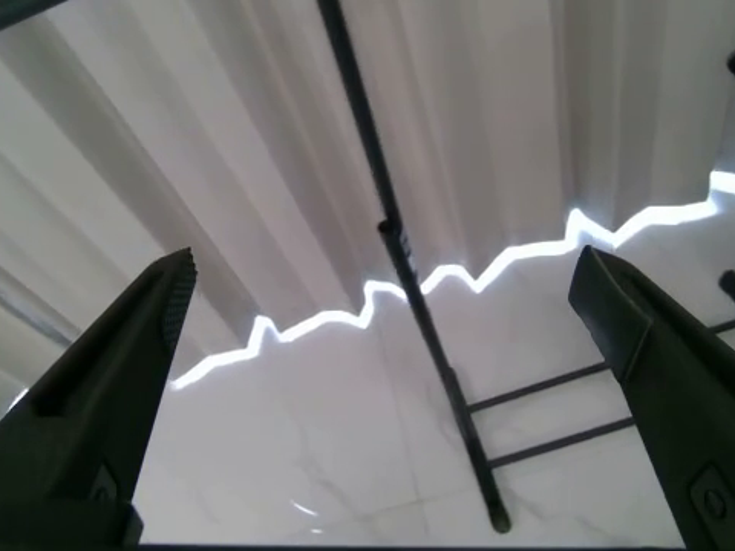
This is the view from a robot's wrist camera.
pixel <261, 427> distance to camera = 1266 millimetres
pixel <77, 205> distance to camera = 1051 millimetres
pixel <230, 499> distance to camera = 1162 millimetres
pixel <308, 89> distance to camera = 983 millimetres
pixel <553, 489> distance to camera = 1034 millimetres
